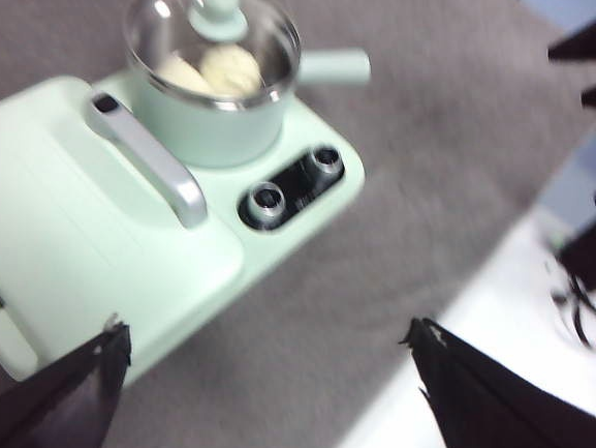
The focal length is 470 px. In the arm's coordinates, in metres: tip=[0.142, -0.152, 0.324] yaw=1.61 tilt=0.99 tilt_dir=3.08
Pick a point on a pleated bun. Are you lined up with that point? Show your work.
Pleated bun: pixel (232, 68)
Going straight down, the gripper lands: below the picture
Offset right in the picture ≈ -0.016 m
Offset up in the picture ≈ 0.319 m
Picture right, in the arm's axes = (cos(yaw), sin(yaw)) = (cos(1.61), sin(1.61)) = (-0.039, 0.999)
Picture up, in the arm's axes = (-sin(yaw), cos(yaw)) = (-0.999, -0.039)
Move = offset right × picture right + offset up × picture up = -0.016 × (-0.039, 0.999) + 0.319 × (-0.999, -0.039) = (-0.318, -0.028) m
Target = tip + move = (0.142, -0.152) + (-0.318, -0.028) = (-0.176, -0.180) m
Distance to move = √((-0.318)² + (-0.028)²) = 0.319 m
Lined up (within 0.02 m)? 0.319 ≥ 0.02, so no
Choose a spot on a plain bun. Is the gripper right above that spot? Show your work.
Plain bun: pixel (183, 75)
Going straight down, the gripper lands: below the picture
Offset right in the picture ≈ -0.058 m
Offset up in the picture ≈ 0.300 m
Picture right, in the arm's axes = (cos(yaw), sin(yaw)) = (cos(1.61), sin(1.61)) = (-0.039, 0.999)
Picture up, in the arm's axes = (-sin(yaw), cos(yaw)) = (-0.999, -0.039)
Move = offset right × picture right + offset up × picture up = -0.058 × (-0.039, 0.999) + 0.300 × (-0.999, -0.039) = (-0.297, -0.070) m
Target = tip + move = (0.142, -0.152) + (-0.297, -0.070) = (-0.155, -0.222) m
Distance to move = √((-0.297)² + (-0.070)²) = 0.305 m
Lined up (within 0.02 m)? 0.305 ≥ 0.02, so no
